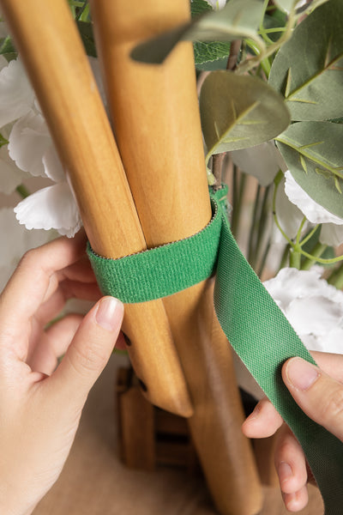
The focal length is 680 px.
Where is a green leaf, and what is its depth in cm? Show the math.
Pixel: (239, 112)
Opposite edges: (200, 108), (289, 117)
Size in pixels = √((289 - 200)² + (117 - 108)²) = 89 px
Real size ≈ 4.6 cm
Depth = focal length × real size / size in pixels = 680 × 4.6 / 89 = 35.1 cm
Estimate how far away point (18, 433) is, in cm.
44.1
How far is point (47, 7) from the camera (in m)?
0.31
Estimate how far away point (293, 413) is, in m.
0.43
